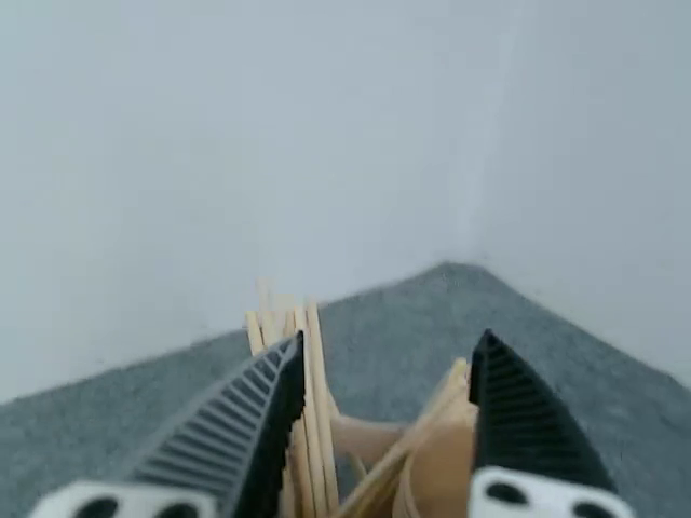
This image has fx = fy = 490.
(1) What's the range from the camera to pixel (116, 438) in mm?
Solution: 392
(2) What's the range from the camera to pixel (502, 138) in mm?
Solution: 667
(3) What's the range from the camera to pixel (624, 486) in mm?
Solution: 411
